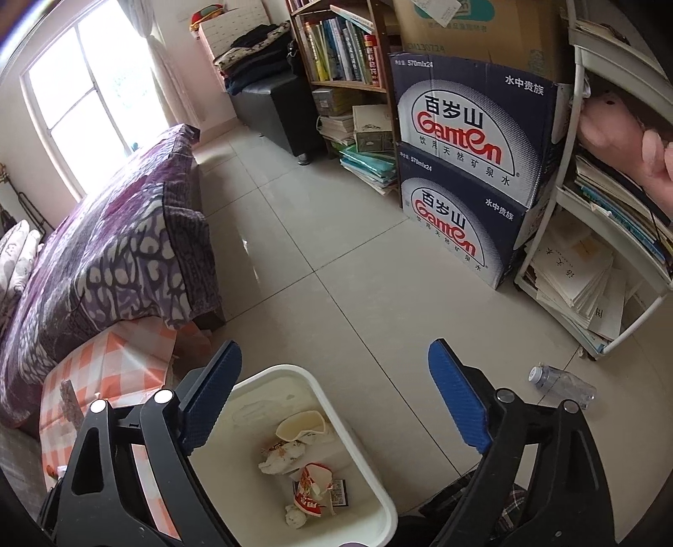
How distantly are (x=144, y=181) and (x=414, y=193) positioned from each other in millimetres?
750

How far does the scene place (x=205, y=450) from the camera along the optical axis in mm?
269

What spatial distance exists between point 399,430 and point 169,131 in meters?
1.78

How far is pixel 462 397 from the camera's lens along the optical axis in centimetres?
7.6

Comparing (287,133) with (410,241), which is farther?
(287,133)

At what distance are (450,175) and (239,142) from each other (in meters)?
1.64

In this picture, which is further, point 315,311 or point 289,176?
point 289,176

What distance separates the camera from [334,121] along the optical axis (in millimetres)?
825

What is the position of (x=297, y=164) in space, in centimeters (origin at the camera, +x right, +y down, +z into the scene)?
(-18.1, -50.6, 111.1)

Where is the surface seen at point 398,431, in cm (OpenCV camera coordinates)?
(11.5, 29.2, 41.1)

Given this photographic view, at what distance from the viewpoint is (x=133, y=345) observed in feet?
1.23

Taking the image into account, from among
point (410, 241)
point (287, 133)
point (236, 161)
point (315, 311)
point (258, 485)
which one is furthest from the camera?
point (236, 161)

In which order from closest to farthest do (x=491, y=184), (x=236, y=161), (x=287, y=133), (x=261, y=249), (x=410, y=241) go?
1. (x=491, y=184)
2. (x=410, y=241)
3. (x=261, y=249)
4. (x=287, y=133)
5. (x=236, y=161)

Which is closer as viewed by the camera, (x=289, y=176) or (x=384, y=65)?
(x=384, y=65)

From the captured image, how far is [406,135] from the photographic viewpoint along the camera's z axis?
21.44 inches

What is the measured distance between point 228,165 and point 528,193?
1.47 meters

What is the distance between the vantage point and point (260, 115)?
1088 mm

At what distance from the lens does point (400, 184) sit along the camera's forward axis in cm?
70.1

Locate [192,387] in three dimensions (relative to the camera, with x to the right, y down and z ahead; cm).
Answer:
(-4.9, 3.9, 7.3)

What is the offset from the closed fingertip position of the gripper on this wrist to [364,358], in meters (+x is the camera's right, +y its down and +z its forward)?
(0.057, 0.136, 0.388)

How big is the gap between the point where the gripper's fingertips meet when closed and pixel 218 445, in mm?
330

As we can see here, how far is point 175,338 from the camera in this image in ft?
1.53

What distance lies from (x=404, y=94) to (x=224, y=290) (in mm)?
705

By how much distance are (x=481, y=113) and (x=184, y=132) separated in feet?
4.46

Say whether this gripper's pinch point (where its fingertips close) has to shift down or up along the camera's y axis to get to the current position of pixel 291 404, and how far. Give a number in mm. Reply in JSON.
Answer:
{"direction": "down", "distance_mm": 142}

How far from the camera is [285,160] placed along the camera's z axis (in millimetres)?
1168

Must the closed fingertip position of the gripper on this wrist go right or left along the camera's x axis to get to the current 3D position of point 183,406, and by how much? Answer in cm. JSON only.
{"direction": "left", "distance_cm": 4.9}
